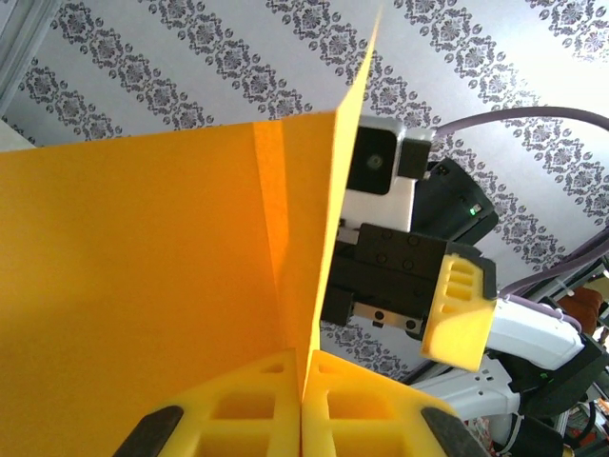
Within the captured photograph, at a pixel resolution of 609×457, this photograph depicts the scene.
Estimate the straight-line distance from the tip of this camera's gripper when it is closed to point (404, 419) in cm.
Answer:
3.7

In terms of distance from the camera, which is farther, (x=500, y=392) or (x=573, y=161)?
(x=573, y=161)

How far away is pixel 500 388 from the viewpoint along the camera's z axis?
45.5 centimetres

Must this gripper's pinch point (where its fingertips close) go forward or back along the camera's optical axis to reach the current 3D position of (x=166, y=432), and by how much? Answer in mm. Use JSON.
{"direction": "back", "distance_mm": 36}

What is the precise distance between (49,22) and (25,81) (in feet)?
0.386

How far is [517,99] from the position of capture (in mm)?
626

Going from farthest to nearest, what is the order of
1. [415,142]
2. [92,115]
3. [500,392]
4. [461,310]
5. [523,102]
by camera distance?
1. [92,115]
2. [523,102]
3. [500,392]
4. [415,142]
5. [461,310]

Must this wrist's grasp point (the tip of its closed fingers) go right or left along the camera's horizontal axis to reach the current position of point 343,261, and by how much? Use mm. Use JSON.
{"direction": "right", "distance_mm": 28}

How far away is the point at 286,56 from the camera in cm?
62.8

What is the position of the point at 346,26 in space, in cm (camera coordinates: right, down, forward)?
(7.9, -33.4, 60.4)

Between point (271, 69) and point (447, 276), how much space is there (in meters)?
0.558

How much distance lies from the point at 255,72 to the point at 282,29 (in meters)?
0.082

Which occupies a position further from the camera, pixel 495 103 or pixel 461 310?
pixel 495 103

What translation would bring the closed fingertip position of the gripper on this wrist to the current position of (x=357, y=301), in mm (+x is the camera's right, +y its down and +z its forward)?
(37, 11, 147)

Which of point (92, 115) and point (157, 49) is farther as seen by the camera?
point (92, 115)

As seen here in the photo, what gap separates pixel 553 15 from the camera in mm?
580

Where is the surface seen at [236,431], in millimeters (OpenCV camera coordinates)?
(-10, 32, 59)

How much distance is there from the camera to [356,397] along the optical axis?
72 mm

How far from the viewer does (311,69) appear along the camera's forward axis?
0.633 m

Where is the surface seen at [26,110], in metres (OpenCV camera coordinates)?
(-0.512, -0.227, 0.697)

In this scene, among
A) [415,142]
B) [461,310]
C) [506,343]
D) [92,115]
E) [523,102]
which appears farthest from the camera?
[92,115]

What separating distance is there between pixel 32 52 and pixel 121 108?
173 millimetres

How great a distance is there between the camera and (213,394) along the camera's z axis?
7.0 centimetres

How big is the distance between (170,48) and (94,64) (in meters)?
0.145

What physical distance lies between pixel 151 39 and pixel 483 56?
558 millimetres

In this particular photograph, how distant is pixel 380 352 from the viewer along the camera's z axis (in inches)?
32.66

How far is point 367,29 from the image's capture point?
604mm
